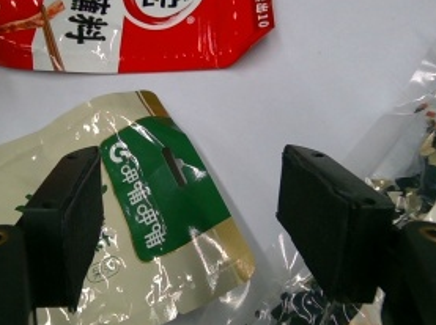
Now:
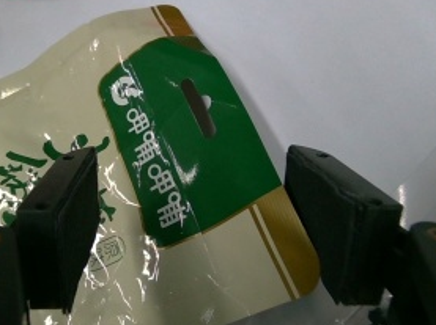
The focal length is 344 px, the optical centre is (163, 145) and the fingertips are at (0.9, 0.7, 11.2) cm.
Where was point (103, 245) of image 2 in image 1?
[103, 264]
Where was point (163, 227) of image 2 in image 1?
[149, 248]
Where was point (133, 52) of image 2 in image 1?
[125, 125]
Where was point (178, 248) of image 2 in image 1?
[160, 261]
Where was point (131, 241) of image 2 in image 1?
[124, 259]
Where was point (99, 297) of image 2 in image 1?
[100, 301]
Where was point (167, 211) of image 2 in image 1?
[151, 236]
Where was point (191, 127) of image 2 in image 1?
[169, 180]
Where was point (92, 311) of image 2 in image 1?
[93, 312]
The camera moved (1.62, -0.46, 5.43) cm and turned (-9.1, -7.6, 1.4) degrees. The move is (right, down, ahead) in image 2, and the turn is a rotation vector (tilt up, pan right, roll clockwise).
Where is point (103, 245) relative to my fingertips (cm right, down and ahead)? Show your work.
In image 1: (103, 264)
Lens distortion: small
With the camera's turn undone = (103, 264) rotated by (9.1, 7.6, -1.4) degrees = (153, 205)
Shift in x = 153 − 103 = 50 px
Pixels from centre = 153 − 163 = -10 px
Depth = (focal length × move right − pixels from centre × move ahead) ÷ shift = (344 × 1.62 − (-10) × 5.43) ÷ 50 = (557.28 − (-54.3)) ÷ 50 = 611.58 ÷ 50 = 12.2 cm
Right of the camera = (x − centre x) × depth ÷ focal length = (103 − 163) × 12.2 ÷ 344 = -2.1 cm
Down from the camera = (y − centre y) × depth ÷ focal length = (245 − 145) × 12.2 ÷ 344 = 3.5 cm
Offset = (right, down, depth) − fingertips = (-2.1, 3.5, 12.2) − (0.9, 0.7, 11.2) = (-3.0, 2.8, 1.0) cm
Between the fingers? no
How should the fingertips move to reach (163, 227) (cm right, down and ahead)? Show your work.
In image 1: (149, 248)
Lens distortion: small
With the camera's turn undone = (149, 248) rotated by (9.1, 7.6, -1.4) degrees = (196, 191)
Shift in y = 191 − 227 = -36 px
Pixels from centre = 191 − 145 = 46 px
Depth = (focal length × move down − pixels from centre × move ahead) ÷ shift = (344 × (-0.46) − 46 × 5.43) ÷ (-36) = (-158.24 − 249.78) ÷ (-36) = -408.02 ÷ (-36) = 11.3 cm
Right of the camera = (x − centre x) × depth ÷ focal length = (163 − 163) × 11.3 ÷ 344 = 0.0 cm
Down from the camera = (y − centre y) × depth ÷ focal length = (227 − 145) × 11.3 ÷ 344 = 2.7 cm
Offset = (right, down, depth) − fingertips = (0.0, 2.7, 11.3) − (0.9, 0.7, 11.2) = (-0.9, 2.0, 0.1) cm
Between the fingers? no
